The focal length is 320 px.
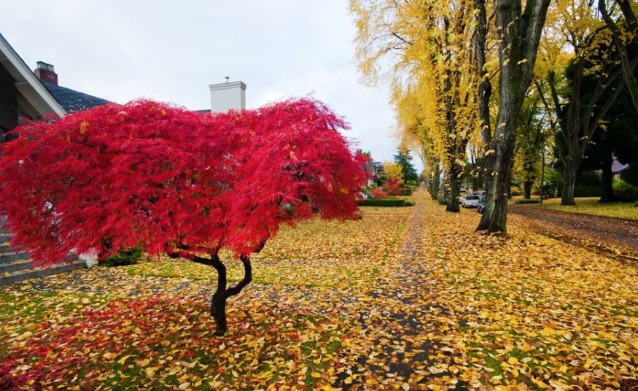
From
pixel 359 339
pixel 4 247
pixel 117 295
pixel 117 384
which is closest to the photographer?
pixel 117 384

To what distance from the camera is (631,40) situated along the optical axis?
15.3 m

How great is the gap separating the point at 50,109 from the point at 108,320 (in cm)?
908

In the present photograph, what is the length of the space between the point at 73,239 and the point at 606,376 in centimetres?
648

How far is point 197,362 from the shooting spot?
4.20 meters

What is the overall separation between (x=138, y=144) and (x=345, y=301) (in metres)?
4.42

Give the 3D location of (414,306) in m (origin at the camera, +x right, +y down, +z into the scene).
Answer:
(1.74, 2.02, 5.75)

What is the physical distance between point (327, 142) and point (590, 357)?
4.23 m

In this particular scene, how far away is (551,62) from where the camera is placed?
68.2ft

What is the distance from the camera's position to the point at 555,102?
24.7m

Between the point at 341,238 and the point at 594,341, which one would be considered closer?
the point at 594,341

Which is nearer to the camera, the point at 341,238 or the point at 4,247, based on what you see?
the point at 4,247

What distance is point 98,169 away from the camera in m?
3.74

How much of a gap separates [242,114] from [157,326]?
372 centimetres

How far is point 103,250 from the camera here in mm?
4318

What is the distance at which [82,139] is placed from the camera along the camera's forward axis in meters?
3.85

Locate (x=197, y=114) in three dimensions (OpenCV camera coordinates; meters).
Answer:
(-1.74, -1.17, 4.62)

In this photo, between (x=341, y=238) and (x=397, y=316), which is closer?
(x=397, y=316)

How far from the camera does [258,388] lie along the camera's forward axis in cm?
364

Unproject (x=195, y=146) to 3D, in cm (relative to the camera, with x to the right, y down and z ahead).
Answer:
(-155, -62, 402)

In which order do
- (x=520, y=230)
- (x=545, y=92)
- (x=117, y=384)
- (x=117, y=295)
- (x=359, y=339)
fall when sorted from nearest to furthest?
(x=117, y=384) < (x=359, y=339) < (x=117, y=295) < (x=520, y=230) < (x=545, y=92)

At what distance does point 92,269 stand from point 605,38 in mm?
27489

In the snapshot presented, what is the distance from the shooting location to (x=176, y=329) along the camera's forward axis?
5093mm
